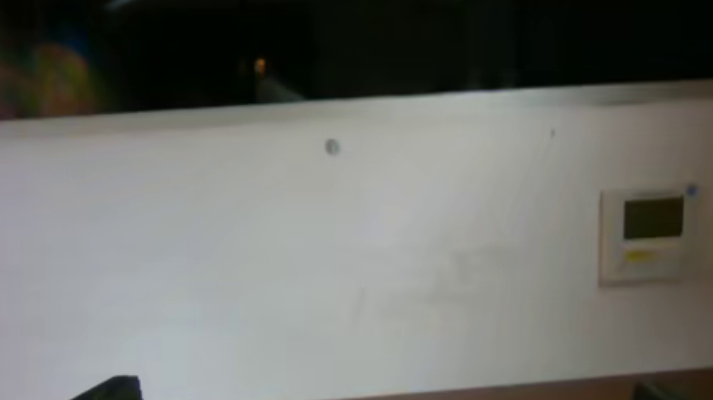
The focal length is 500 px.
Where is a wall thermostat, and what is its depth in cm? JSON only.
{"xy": [647, 216], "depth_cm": 64.9}
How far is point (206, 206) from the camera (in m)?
0.630
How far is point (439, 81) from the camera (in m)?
0.649
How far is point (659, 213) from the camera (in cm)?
64.9
